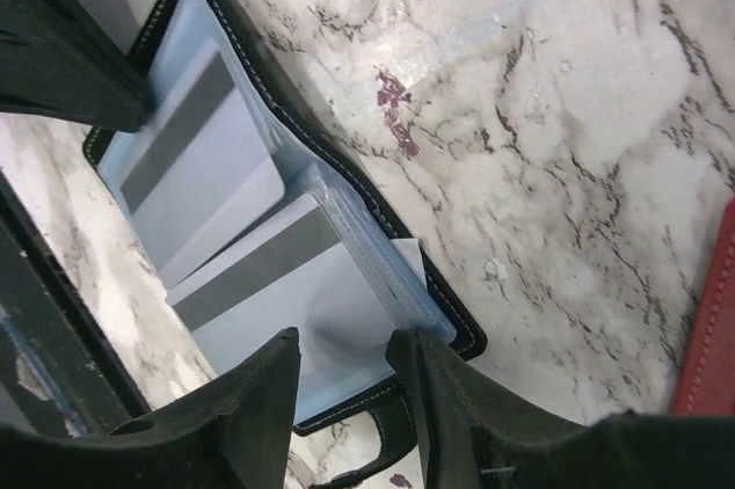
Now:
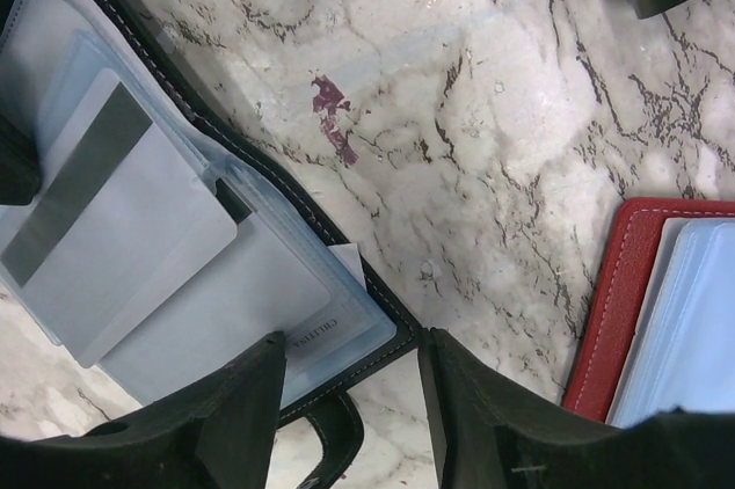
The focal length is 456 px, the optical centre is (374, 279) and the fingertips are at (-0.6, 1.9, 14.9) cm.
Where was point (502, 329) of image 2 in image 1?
[579, 346]
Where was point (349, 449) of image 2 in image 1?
[400, 449]
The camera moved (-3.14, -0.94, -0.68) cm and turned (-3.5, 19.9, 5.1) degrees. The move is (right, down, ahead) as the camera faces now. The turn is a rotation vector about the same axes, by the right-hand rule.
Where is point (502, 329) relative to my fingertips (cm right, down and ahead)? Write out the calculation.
In image 1: (579, 346)
Lens distortion: small
Without the rotation = (579, 346) rotated by (3.5, -19.9, -5.1) degrees = (411, 303)
Disparity in x = 411 - 502 = -91 px
Pixels from centre = 411 - 374 = 37 px
Depth = (focal length * move right - pixels from centre * move ahead) / disparity = (456 * (-3.14) - 37 * (-0.68)) / (-91) = (-1431.84 - (-25.16)) / (-91) = -1406.68 / (-91) = 15.5 cm
Right of the camera = (x - centre x) * depth / focal length = (502 - 374) * 15.5 / 456 = 4.4 cm
Down from the camera = (y - centre y) * depth / focal length = (329 - 279) * 15.5 / 456 = 1.7 cm
From the fingertips = (right, down, depth) - fingertips = (4.4, 1.7, 15.5) - (-0.6, 1.9, 14.9) = (5.0, -0.2, 0.6) cm
Is that point where the fingertips would close? maybe
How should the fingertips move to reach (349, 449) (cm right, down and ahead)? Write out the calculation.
In image 1: (400, 449)
Lens distortion: small
Without the rotation = (400, 449) rotated by (3.5, -19.9, -5.1) degrees = (254, 427)
Disparity in x = 254 - 349 = -95 px
Pixels from centre = 254 - 374 = -120 px
Depth = (focal length * move right - pixels from centre * move ahead) / disparity = (456 * (-3.14) - (-120) * (-0.68)) / (-95) = (-1431.84 - 81.6) / (-95) = -1513.44 / (-95) = 15.9 cm
Right of the camera = (x - centre x) * depth / focal length = (349 - 374) * 15.9 / 456 = -0.9 cm
Down from the camera = (y - centre y) * depth / focal length = (449 - 279) * 15.9 / 456 = 5.9 cm
From the fingertips = (right, down, depth) - fingertips = (-0.9, 5.9, 15.9) - (-0.6, 1.9, 14.9) = (-0.3, 4.0, 1.0) cm
Is that point where the fingertips would close? no
